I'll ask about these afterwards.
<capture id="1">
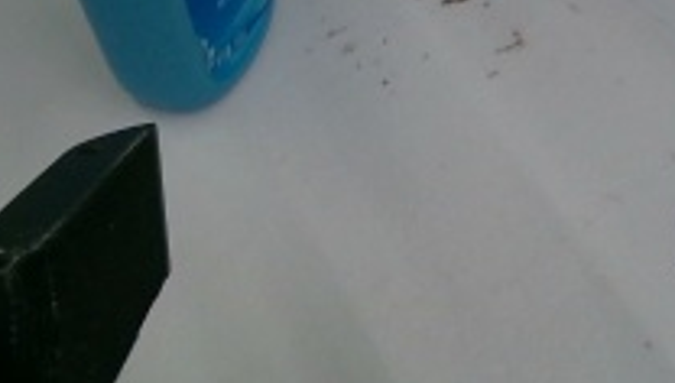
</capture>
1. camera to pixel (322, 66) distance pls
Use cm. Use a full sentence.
The camera sees pixel (322, 66) at a depth of 26.8 cm.
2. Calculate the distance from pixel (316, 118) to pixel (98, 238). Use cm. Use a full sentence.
The distance separating pixel (316, 118) and pixel (98, 238) is roughly 17.7 cm.
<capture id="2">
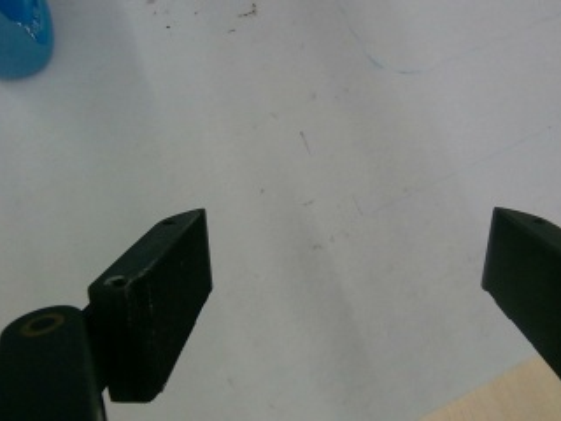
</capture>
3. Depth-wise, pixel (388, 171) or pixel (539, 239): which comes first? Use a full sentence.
Of the two, pixel (388, 171) and pixel (539, 239), the one nearest the camera is pixel (539, 239).
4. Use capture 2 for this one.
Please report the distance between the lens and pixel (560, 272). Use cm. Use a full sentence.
The distance from the camera to pixel (560, 272) is 7.1 cm.
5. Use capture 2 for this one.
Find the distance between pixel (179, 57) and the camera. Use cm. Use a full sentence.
The camera sees pixel (179, 57) at a depth of 25.2 cm.
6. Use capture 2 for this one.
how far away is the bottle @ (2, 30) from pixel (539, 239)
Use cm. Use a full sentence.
A straight line from pixel (539, 239) to the bottle @ (2, 30) would be 26.1 cm long.
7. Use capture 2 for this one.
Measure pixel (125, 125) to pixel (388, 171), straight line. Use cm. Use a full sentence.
The straight-line distance between pixel (125, 125) and pixel (388, 171) is 16.7 cm.
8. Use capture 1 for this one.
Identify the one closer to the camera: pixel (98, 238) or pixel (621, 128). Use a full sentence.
Pixel (98, 238) and pixel (621, 128) differ in depth, and the closer of them is pixel (98, 238).
